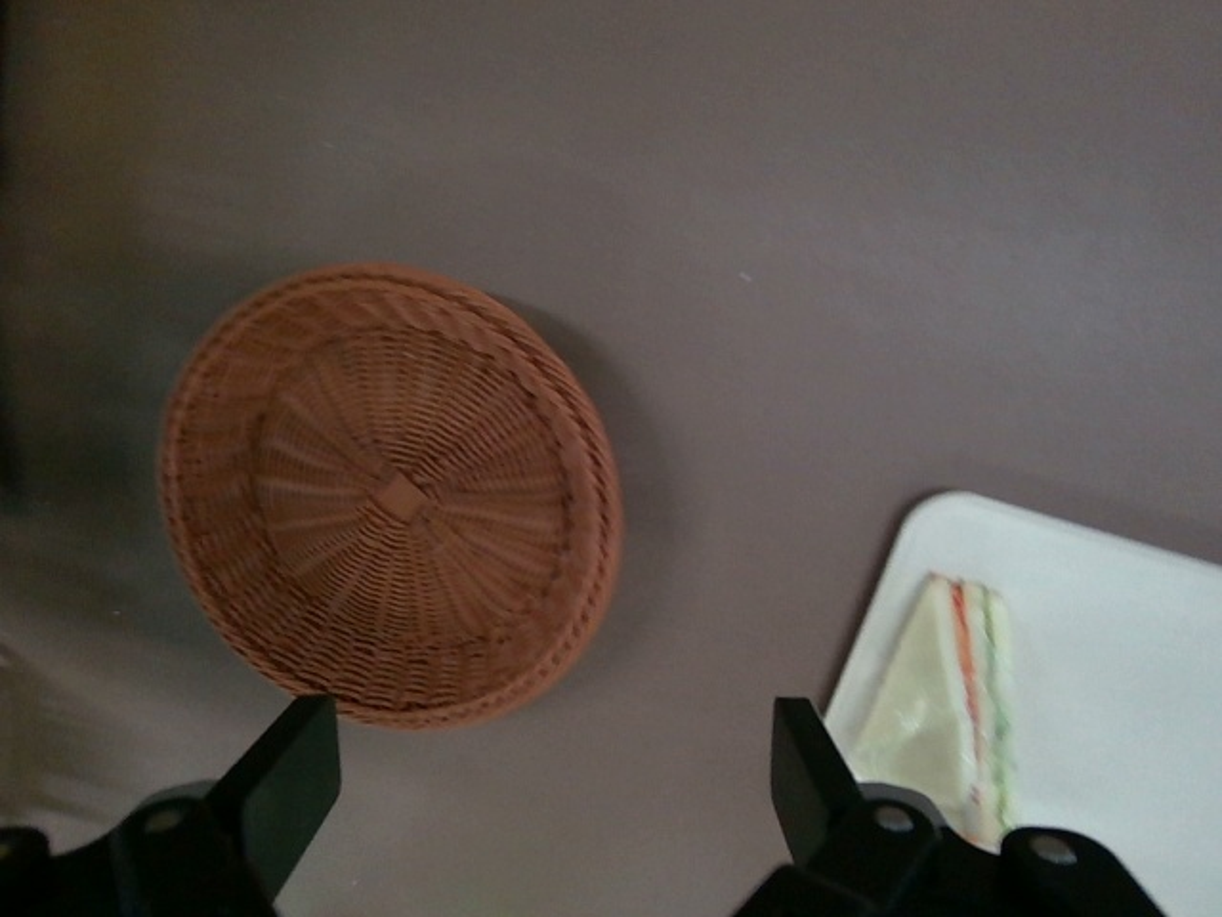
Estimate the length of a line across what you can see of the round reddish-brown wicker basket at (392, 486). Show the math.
Physical size ≈ 28.8 cm
Opposite edges: (170, 401), (612, 587)
Apparent size = √((612 − 170)² + (587 − 401)²) = 480 px
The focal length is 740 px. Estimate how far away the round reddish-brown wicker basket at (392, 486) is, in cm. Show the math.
Distance from the camera = focal length × physical size / apparent size = 740 × 28.8 / 480 = 44.4 cm
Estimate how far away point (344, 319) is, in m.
0.453
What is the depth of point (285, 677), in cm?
48.4
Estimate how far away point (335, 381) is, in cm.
47.3
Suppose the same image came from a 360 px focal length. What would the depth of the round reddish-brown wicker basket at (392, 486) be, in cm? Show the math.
Distance from the camera = focal length × physical size / apparent size = 360 × 28.8 / 480 = 21.6 cm
